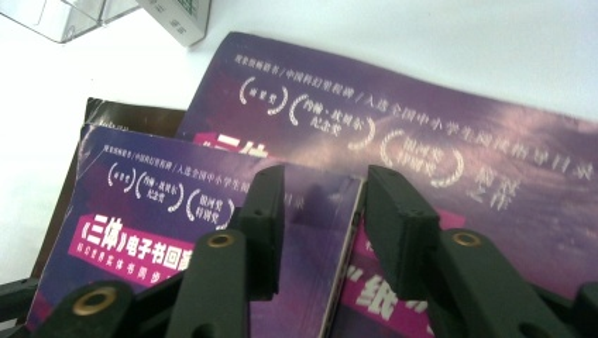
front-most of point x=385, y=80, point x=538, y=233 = Point x=538, y=233.
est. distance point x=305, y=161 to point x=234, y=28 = 4.3 inches.
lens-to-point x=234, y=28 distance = 7.3 inches.
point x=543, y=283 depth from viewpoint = 3.4 inches.
